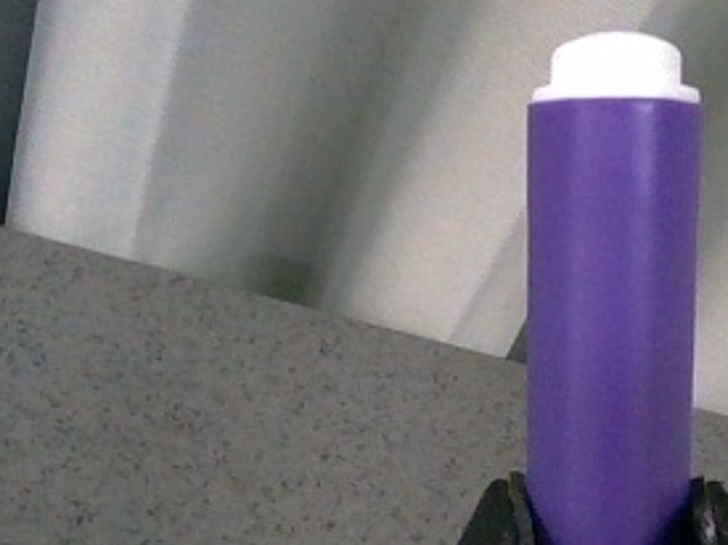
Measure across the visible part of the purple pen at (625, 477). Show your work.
Actual size ≈ 1.4 cm
Edges: (528, 477), (689, 478)
Size in pixels = √((689 − 528)² + (478 − 477)²) = 161 px
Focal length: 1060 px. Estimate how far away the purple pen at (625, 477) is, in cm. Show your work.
Depth = focal length × actual size / size in pixels = 1060 × 1.4 / 161 = 9.2 cm
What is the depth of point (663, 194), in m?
0.089
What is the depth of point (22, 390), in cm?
31.8
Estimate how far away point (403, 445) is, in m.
0.368
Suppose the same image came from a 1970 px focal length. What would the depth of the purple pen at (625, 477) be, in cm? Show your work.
Depth = focal length × actual size / size in pixels = 1970 × 1.4 / 161 = 17.1 cm
